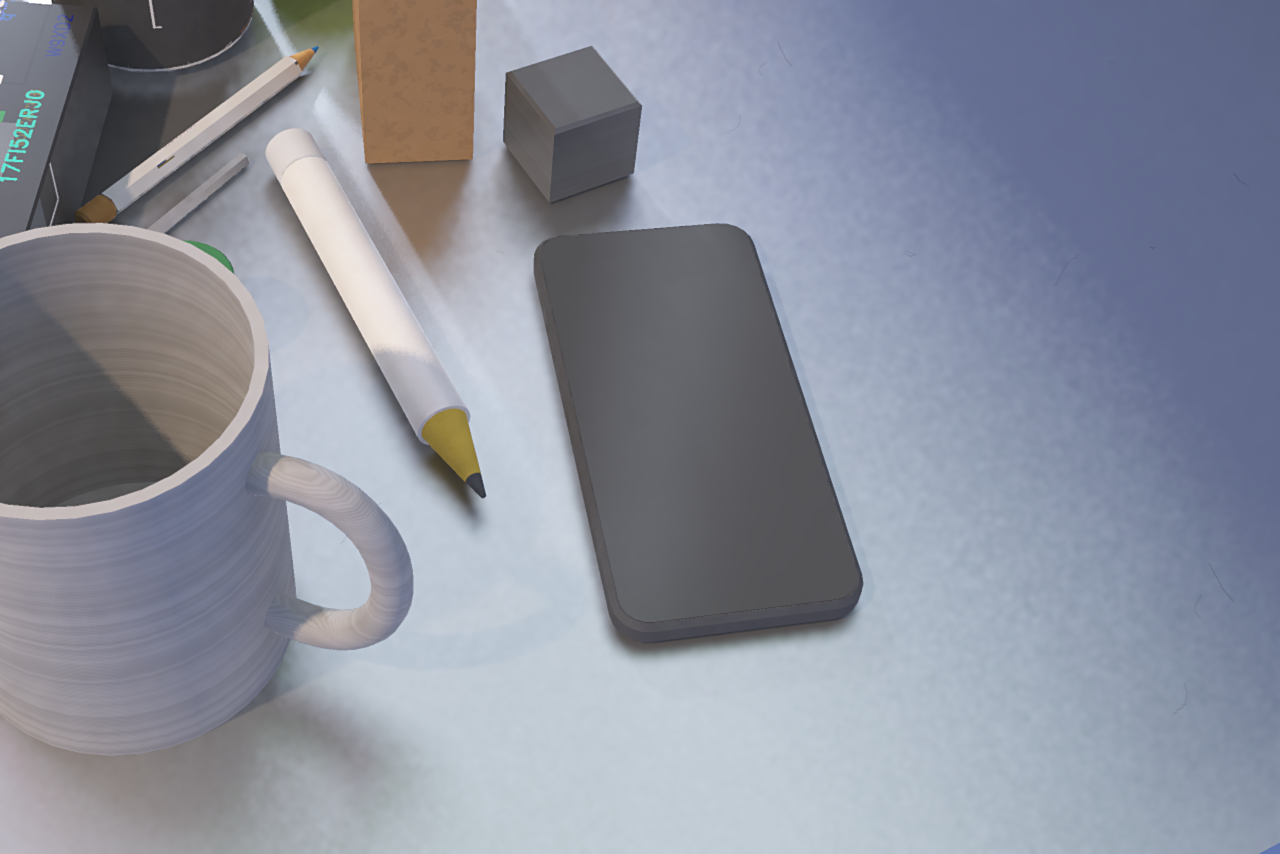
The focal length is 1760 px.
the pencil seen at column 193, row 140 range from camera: 0.558 m.
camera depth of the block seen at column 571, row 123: 0.543 m.
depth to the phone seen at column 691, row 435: 0.502 m.
